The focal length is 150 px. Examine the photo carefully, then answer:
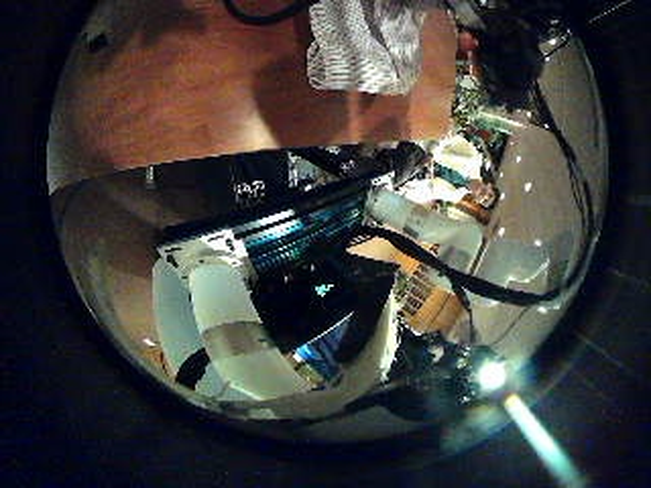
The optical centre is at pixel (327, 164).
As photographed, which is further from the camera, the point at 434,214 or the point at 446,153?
the point at 446,153

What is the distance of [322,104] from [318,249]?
337 millimetres

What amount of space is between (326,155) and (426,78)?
1.191 ft

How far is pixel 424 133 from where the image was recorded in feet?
1.421

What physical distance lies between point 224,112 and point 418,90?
41.1cm

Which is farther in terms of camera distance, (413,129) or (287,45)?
(413,129)

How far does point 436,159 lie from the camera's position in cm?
98.5

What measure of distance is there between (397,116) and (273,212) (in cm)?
30.8

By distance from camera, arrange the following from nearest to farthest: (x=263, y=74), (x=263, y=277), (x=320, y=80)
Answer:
1. (x=263, y=74)
2. (x=320, y=80)
3. (x=263, y=277)

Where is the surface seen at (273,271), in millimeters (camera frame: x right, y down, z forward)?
(-121, 239, 289)

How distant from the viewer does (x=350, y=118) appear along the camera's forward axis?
21.8cm

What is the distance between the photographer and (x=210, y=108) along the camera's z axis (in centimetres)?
10.9

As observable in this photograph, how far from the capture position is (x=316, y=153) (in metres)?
0.456

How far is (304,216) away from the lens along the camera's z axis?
0.296 m

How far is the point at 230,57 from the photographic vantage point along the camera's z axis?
103mm

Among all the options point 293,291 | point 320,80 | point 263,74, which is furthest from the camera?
point 293,291

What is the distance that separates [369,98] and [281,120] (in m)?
0.148

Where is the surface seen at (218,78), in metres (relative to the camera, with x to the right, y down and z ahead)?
(-0.095, -0.075, 0.104)

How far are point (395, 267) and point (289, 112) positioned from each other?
1.398 feet

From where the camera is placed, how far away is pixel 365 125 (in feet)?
0.793

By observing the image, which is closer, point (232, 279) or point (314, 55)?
point (314, 55)

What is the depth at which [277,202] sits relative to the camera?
0.918 ft

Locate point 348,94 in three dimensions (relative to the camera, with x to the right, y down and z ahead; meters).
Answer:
(0.029, -0.097, 0.201)
